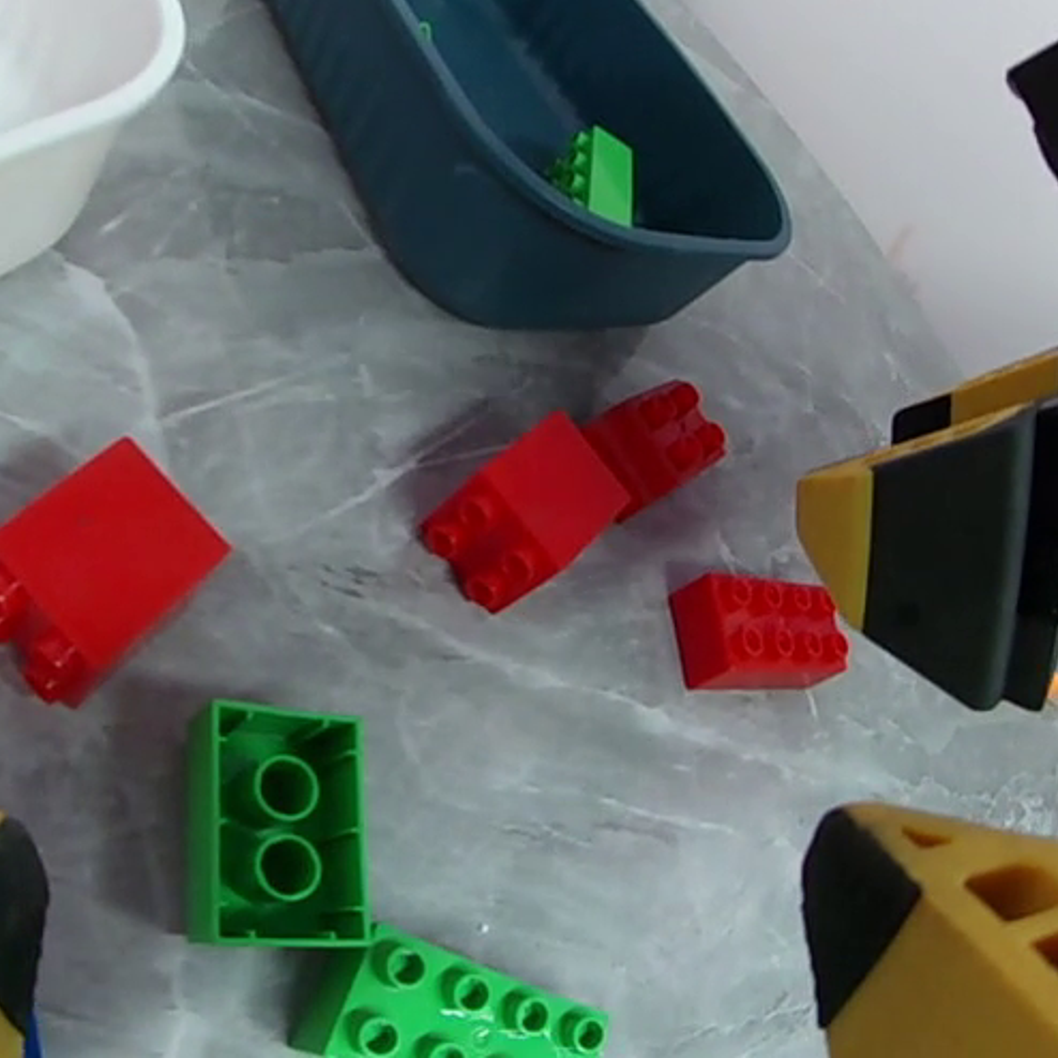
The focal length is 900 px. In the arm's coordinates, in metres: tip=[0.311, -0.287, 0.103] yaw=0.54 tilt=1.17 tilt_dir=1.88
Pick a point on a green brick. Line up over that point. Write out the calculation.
Green brick: pixel (273, 776)
Spot straight below the gripper: (227, 909)
Offset right in the image ≈ 0.008 m
Offset up in the image ≈ 0.029 m
Image right, in the arm's axes = (cos(yaw), sin(yaw)) = (cos(0.54), sin(0.54)) = (0.858, 0.514)
Image up, in the arm's axes = (-sin(yaw), cos(yaw)) = (-0.514, 0.858)
Move = offset right × image right + offset up × image up = 0.008 × (0.858, 0.514) + 0.029 × (-0.514, 0.858) = (-0.008, 0.029) m
New position = tip + move = (0.311, -0.287) + (-0.008, 0.029) = (0.303, -0.258) m
Length of the move = √((-0.008)² + 0.029²) = 0.030 m
Lined up before moving (within 0.02 m)? 0.030 ≥ 0.02, so no
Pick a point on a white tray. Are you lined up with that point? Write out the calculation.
White tray: pixel (5, 28)
Spot straight below the gripper: (227, 909)
Offset right in the image ≈ -0.108 m
Offset up in the image ≈ 0.220 m
Image right, in the arm's axes = (cos(yaw), sin(yaw)) = (cos(0.54), sin(0.54)) = (0.858, 0.514)
Image up, in the arm's axes = (-sin(yaw), cos(yaw)) = (-0.514, 0.858)
Move = offset right × image right + offset up × image up = -0.108 × (0.858, 0.514) + 0.220 × (-0.514, 0.858) = (-0.206, 0.133) m
New position = tip + move = (0.311, -0.287) + (-0.206, 0.133) = (0.105, -0.154) m
Length of the move = √((-0.206)² + 0.133²) = 0.245 m
Lined up (within 0.02 m)? 0.245 ≥ 0.02, so no
